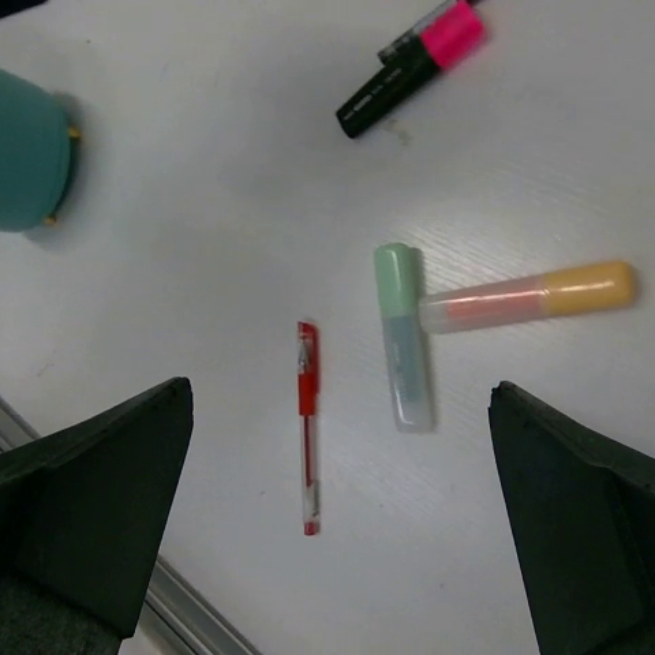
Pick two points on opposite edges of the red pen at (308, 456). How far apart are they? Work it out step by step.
Actual span ≈ 14.8 cm
Edges: (308, 322), (309, 535)
Span in the image = √((309 − 308)² + (535 − 322)²) = 213 px
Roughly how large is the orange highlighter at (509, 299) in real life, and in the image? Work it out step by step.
Actual span ≈ 12.1 cm
Edges: (419, 313), (636, 281)
Span in the image = √((636 − 419)² + (313 − 281)²) = 219 px
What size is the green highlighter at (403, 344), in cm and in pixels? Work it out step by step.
Actual span ≈ 11.8 cm
Edges: (394, 243), (411, 432)
Span in the image = √((411 − 394)² + (432 − 243)²) = 190 px
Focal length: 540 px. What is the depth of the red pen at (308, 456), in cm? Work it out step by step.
Depth = focal length × actual span / span in the image = 540 × 14.8 / 213 = 37.5 cm
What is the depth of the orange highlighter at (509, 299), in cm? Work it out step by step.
Depth = focal length × actual span / span in the image = 540 × 12.1 / 219 = 29.8 cm
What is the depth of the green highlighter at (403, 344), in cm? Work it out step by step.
Depth = focal length × actual span / span in the image = 540 × 11.8 / 190 = 33.5 cm
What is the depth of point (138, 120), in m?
0.472
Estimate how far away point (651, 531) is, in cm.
6.6
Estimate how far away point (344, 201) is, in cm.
36.8
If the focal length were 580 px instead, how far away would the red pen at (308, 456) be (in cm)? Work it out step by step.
Depth = focal length × actual span / span in the image = 580 × 14.8 / 213 = 40.3 cm
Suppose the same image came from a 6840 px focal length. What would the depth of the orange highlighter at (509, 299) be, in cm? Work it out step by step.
Depth = focal length × actual span / span in the image = 6840 × 12.1 / 219 = 377.9 cm
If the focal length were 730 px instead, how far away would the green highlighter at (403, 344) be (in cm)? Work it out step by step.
Depth = focal length × actual span / span in the image = 730 × 11.8 / 190 = 45.3 cm
